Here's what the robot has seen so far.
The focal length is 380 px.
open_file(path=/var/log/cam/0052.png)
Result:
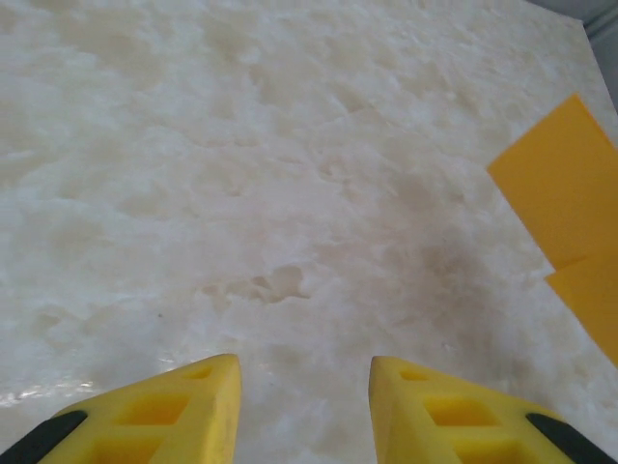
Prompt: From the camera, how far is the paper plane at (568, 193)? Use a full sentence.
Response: From the lens, the paper plane at (568, 193) is about 269 mm away.

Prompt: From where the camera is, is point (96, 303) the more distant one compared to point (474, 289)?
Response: No.

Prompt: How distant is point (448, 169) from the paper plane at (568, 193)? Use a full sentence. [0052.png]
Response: The estimated distance from point (448, 169) to the paper plane at (568, 193) is 137 mm.

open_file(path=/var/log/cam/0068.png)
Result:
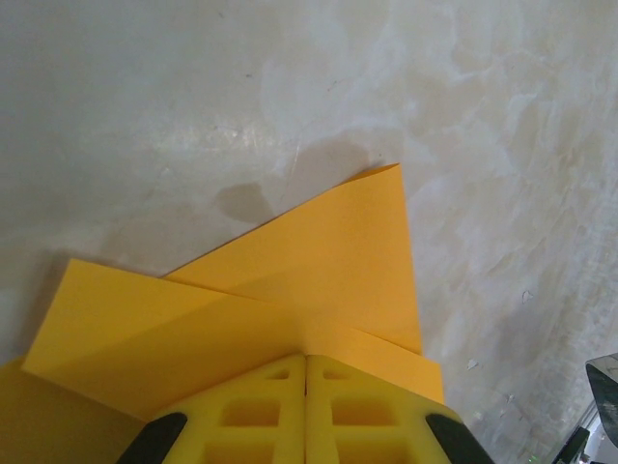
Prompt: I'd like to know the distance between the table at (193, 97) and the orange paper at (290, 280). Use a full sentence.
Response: The table at (193, 97) and the orange paper at (290, 280) sit about 41 mm from each other.

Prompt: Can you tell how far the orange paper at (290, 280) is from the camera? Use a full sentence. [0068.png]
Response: The z-distance from the camera to the orange paper at (290, 280) is 82 mm.

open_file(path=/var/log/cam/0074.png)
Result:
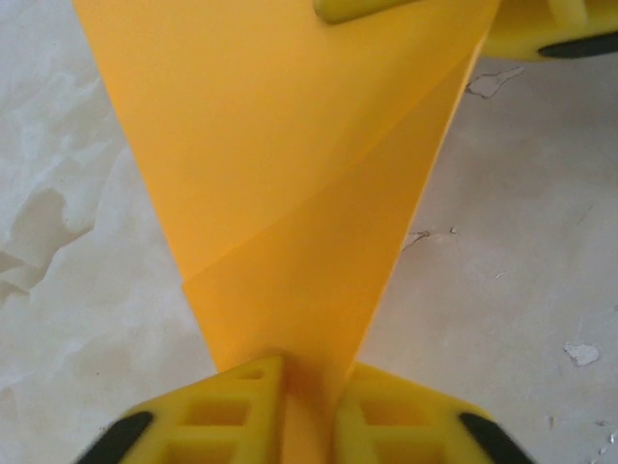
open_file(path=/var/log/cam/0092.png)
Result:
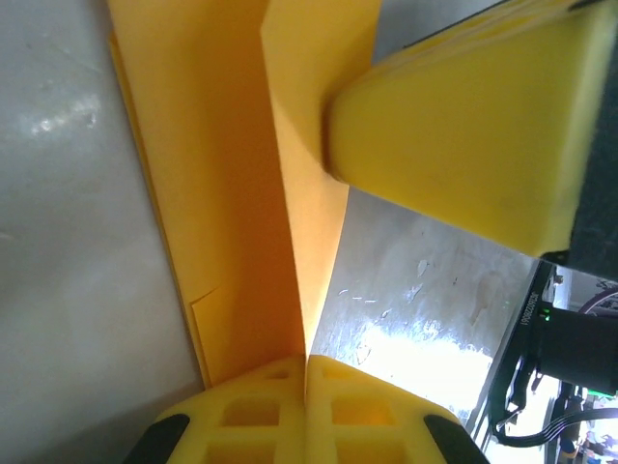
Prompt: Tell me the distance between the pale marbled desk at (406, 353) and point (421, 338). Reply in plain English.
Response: Straight-line distance, the pale marbled desk at (406, 353) to point (421, 338): 14 mm.

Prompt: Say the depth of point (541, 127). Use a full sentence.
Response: Point (541, 127) lies at roughly 50 mm from the camera.

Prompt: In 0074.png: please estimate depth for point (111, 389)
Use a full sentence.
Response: The z-distance from the camera to point (111, 389) is 125 mm.

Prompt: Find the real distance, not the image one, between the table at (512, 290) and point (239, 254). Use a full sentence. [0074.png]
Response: Taking depth into account, the table at (512, 290) and point (239, 254) are 76 mm apart.

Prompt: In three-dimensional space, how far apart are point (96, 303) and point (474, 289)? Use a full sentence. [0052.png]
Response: The real-world distance between point (96, 303) and point (474, 289) is approximately 318 mm.

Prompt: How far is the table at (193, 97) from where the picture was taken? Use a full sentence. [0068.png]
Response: The table at (193, 97) has a depth from the camera of 60 mm.

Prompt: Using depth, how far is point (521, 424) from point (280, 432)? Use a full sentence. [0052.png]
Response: As the crow flies, point (521, 424) to point (280, 432) is 222 mm.

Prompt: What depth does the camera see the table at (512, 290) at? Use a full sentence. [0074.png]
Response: The table at (512, 290) lies at roughly 104 mm from the camera.

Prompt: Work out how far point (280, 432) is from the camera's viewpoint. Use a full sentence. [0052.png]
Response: The scene depth at point (280, 432) is 252 mm.

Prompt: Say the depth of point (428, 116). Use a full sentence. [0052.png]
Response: Relative to the camera, point (428, 116) sits at a depth of 408 mm.

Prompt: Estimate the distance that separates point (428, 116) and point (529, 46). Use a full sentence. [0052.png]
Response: The Euclidean distance from point (428, 116) to point (529, 46) measures 279 mm.

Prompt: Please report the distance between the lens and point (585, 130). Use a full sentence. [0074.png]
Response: The distance between the lens and point (585, 130) is 104 mm.

